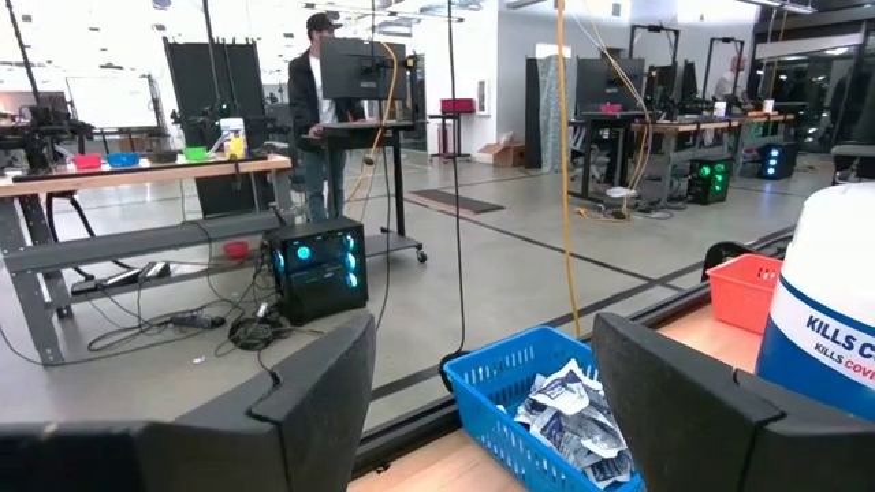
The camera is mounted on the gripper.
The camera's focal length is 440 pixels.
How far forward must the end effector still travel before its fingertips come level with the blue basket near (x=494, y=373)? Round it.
0.20 m
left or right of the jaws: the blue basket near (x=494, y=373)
Right
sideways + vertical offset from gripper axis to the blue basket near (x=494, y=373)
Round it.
Right 0.03 m, then down 0.16 m
